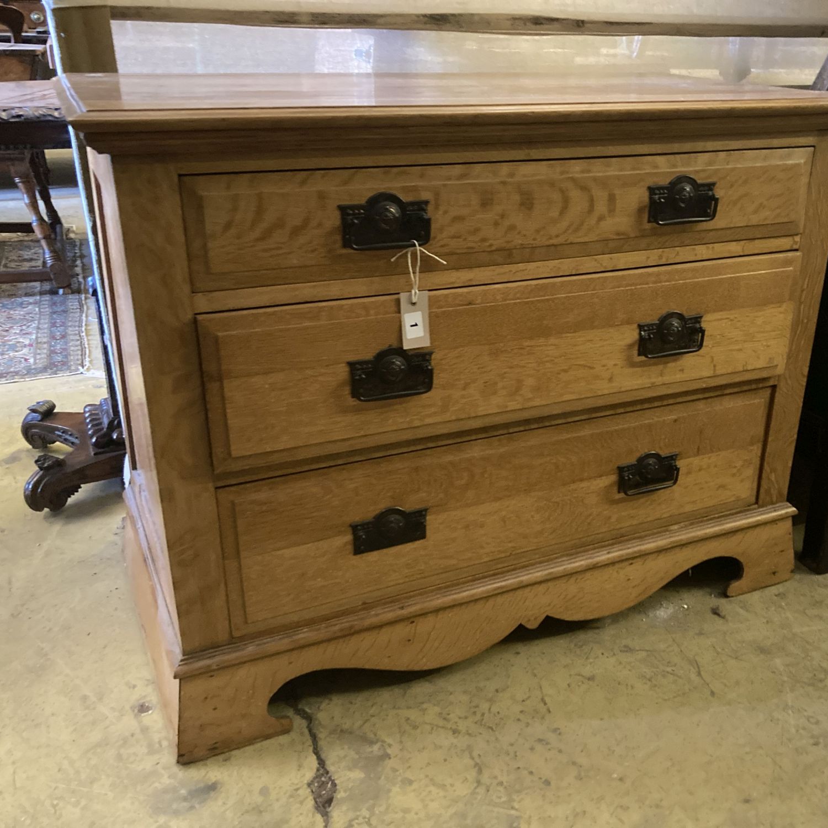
**Question:** closest to cam between the carved scrolled foot seen at x=84, y=454 and the top drawer seen at x=477, y=213?
**Answer:** top drawer

**Question:** Is the bottom drawer seen at x=479, y=503 less than 1 m away from where the picture was taken? Reply YES or NO.
**Answer:** NO

**Question:** How far is the middle drawer seen at x=486, y=354 from where the picture was taken? (in metres) Just the number.
**Answer:** 1.70

**Question:** What depth would a depth sensor at the camera report for the oak chest of drawers seen at x=512, y=384? (in metres) Just the number.
**Answer:** 1.74

**Question:** Does pixel x=465, y=164 or pixel x=611, y=643 sit farther from the camera?
**Answer:** pixel x=611, y=643

**Question:** Pixel x=373, y=475 — depth? (in metres) Just the number.
**Answer:** 1.72

